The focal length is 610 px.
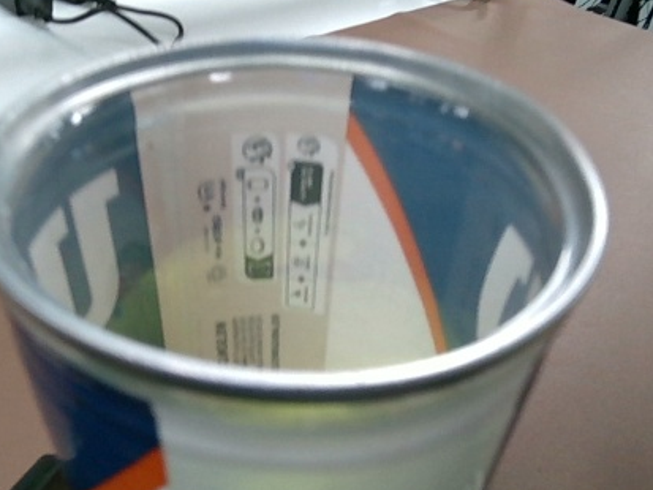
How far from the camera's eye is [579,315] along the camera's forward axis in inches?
15.67

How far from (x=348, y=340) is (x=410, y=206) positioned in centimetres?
4.3

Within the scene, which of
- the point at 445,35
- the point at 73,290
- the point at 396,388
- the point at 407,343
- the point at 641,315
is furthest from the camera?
the point at 445,35

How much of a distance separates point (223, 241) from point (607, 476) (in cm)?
24.9

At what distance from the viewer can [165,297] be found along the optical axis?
147mm

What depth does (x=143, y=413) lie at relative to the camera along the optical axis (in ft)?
0.244

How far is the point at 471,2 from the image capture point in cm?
99.0

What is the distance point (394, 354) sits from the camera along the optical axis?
0.161 meters

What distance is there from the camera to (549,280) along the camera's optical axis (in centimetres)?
10.2

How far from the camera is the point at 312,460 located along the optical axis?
77 mm

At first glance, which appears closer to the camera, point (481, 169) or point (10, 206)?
point (10, 206)

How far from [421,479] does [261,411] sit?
30 mm

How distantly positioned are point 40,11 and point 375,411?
734 millimetres

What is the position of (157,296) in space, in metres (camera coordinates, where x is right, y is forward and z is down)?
(-0.041, 0.145, 0.012)

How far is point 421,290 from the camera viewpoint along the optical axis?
0.490 ft

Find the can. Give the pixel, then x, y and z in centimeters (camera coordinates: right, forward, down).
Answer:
[290,351], at (-1.0, 16.9, 3.0)

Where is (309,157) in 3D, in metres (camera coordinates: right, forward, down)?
(-0.004, 0.144, -0.020)

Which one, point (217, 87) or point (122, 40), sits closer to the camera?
point (217, 87)
